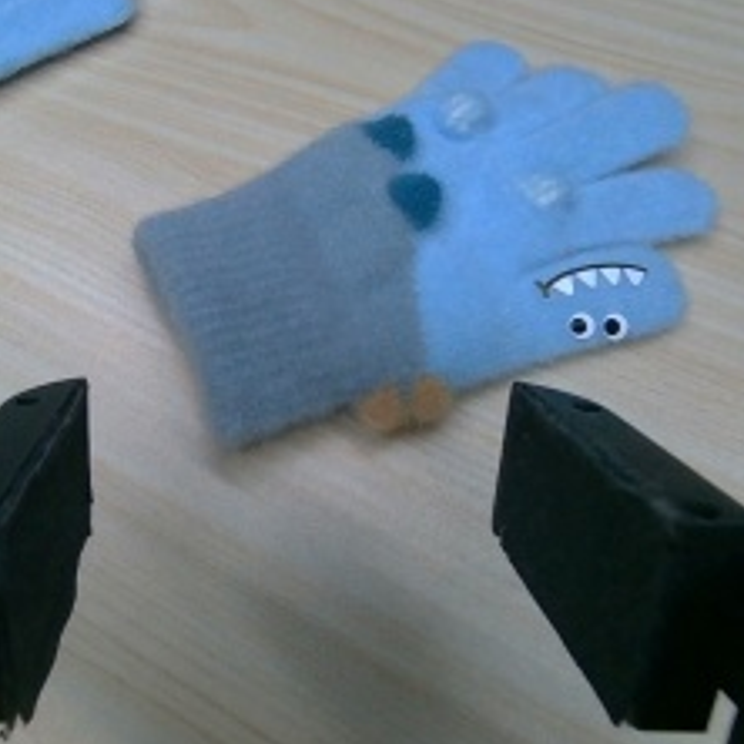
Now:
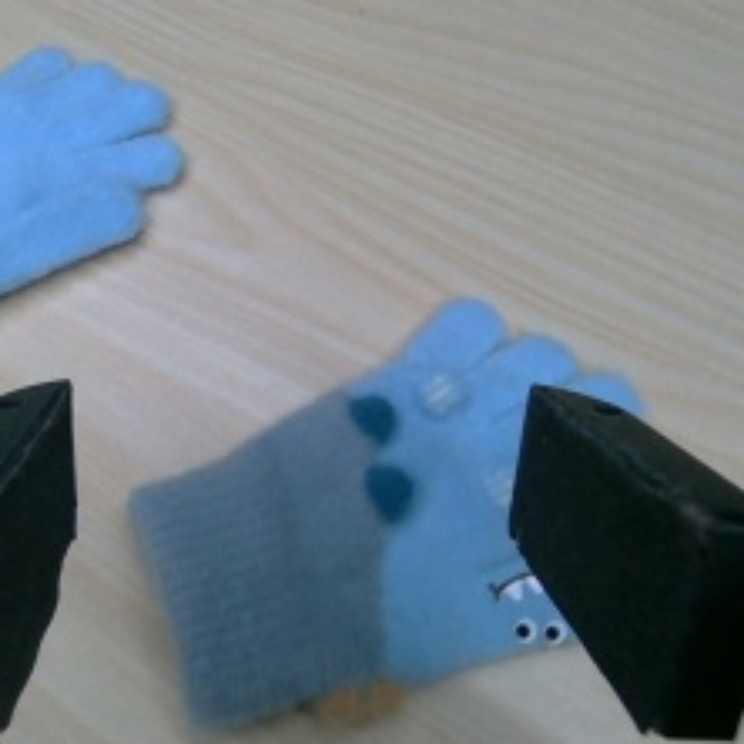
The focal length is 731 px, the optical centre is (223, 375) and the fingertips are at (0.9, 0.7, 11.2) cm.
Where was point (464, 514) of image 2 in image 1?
[500, 217]
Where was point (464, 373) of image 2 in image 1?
[486, 95]
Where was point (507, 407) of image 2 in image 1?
[537, 124]
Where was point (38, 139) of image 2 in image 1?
out of view
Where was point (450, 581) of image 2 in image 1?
[492, 280]
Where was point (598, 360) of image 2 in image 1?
[631, 87]
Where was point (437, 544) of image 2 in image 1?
[474, 246]
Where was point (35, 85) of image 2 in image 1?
out of view
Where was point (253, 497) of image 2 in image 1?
[267, 218]
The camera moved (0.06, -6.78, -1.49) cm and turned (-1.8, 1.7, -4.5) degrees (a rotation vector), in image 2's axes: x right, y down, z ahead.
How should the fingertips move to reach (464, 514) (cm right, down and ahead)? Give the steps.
Same point in image 1: (500, 217)
Lens distortion: small
With the camera's turn undone = (500, 217) rotated by (1.8, -1.7, 4.5) degrees = (490, 216)
Parallax in y = 216 - 514 = -298 px
Pixels from centre = 216 - 375 = -159 px
Depth = (focal length * move down - pixels from centre * move ahead) / parallax = (731 * (-6.78) - (-159) * (-1.49)) / (-298) = (-4956.18 - 236.91) / (-298) = -5193.09 / (-298) = 17.4 cm
Right of the camera = (x - centre x) * depth / focal length = (464 - 223) * 17.4 / 731 = 5.7 cm
Down from the camera = (y - centre y) * depth / focal length = (514 - 375) * 17.4 / 731 = 3.3 cm
From the fingertips = (right, down, depth) - fingertips = (5.7, 3.3, 17.4) - (0.9, 0.7, 11.2) = (4.8, 2.6, 6.2) cm
Between the fingers? no
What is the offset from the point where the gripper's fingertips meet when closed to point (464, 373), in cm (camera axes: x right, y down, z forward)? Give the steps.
Same point in image 1: (486, 95)
Lens distortion: small
With the camera's turn undone = (486, 95) rotated by (1.8, -1.7, 4.5) degrees = (487, 92)
Parallax in y = 92 - 373 = -281 px
Pixels from centre = 92 - 375 = -283 px
Depth = (focal length * move down - pixels from centre * move ahead) / parallax = (731 * (-6.78) - (-283) * (-1.49)) / (-281) = (-4956.18 - 421.67) / (-281) = -5377.85 / (-281) = 19.1 cm
Right of the camera = (x - centre x) * depth / focal length = (464 - 223) * 19.1 / 731 = 6.3 cm
Down from the camera = (y - centre y) * depth / focal length = (373 - 375) * 19.1 / 731 = -0.1 cm
From the fingertips = (right, down, depth) - fingertips = (6.3, -0.1, 19.1) - (0.9, 0.7, 11.2) = (5.4, -0.8, 7.9) cm
Between the fingers? no
